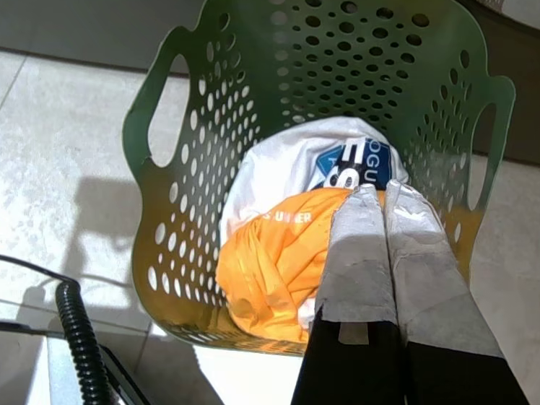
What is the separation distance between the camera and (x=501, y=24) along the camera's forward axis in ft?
1.498

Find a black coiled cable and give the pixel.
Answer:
(84, 367)

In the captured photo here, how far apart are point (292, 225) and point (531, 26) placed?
1.105 ft

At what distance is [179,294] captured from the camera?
0.497m

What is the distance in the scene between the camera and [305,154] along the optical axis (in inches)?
24.81

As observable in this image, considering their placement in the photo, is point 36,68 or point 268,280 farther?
point 36,68

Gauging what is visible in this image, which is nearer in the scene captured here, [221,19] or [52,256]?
[221,19]

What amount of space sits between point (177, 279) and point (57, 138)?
0.416 meters

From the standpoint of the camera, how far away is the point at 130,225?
2.408ft

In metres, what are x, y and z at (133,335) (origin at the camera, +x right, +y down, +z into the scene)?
(-0.183, 0.183, 0.671)

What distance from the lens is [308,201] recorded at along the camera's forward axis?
0.567m

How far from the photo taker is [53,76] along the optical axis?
0.829 meters

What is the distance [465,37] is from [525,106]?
0.172 meters

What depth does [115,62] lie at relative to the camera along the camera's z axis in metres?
0.797

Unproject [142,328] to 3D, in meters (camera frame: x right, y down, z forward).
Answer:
(-0.171, 0.174, 0.676)

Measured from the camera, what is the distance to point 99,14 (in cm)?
69.2

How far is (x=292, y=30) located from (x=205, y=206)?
22.5 centimetres
